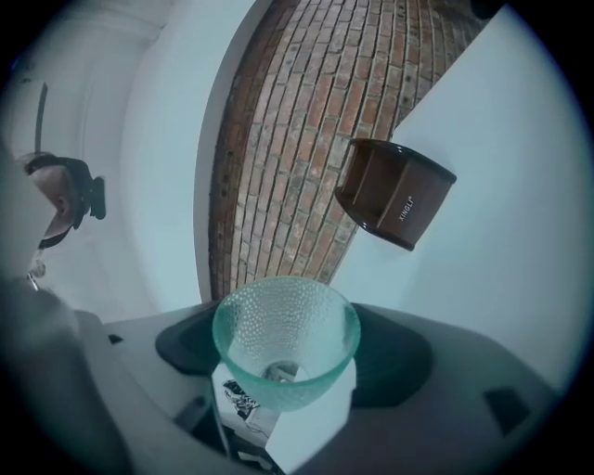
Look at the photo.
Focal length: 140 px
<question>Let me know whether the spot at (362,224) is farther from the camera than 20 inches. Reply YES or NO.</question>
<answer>NO</answer>
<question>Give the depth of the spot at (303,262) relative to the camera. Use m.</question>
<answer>0.605 metres, roughly.</answer>
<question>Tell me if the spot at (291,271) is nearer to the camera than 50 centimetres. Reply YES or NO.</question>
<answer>NO</answer>
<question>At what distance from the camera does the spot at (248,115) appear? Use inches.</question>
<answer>Roughly 18.5 inches.</answer>
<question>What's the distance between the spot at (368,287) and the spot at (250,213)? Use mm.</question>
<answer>About 549 millimetres apart.</answer>
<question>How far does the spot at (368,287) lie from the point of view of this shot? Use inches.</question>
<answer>It's roughly 9.1 inches from the lens.</answer>
